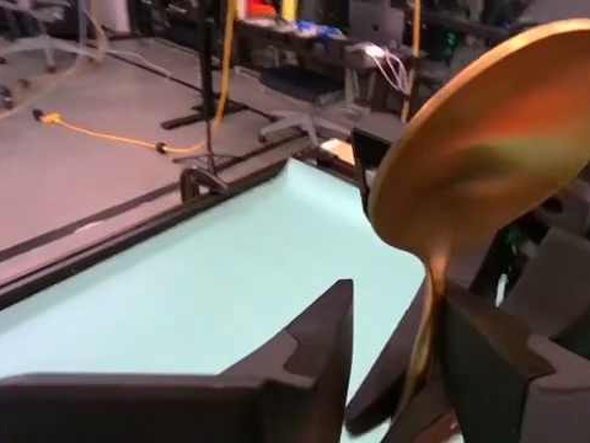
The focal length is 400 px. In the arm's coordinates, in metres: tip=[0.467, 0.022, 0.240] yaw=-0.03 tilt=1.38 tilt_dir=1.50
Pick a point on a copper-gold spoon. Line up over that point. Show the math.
Copper-gold spoon: pixel (498, 135)
Where the gripper would land: (391, 294)
Error right in the image: about 0.013 m
Error up in the image: about 0.002 m
Image right, in the arm's axes = (cos(yaw), sin(yaw)) = (cos(-0.03), sin(-0.03)) = (1.000, -0.030)
Image up, in the arm's axes = (-sin(yaw), cos(yaw)) = (0.030, 1.000)
Move = error right * image right + error up * image up = 0.013 * (1.000, -0.030) + 0.002 * (0.030, 1.000) = (0.013, 0.002) m
Goal = tip + move = (0.467, 0.022) + (0.013, 0.002) = (0.480, 0.024) m
Distance to move = sqrt(0.013^2 + 0.002^2) = 0.013 m
Already lined up (within 0.02 m)? 0.013 < 0.02, so yes
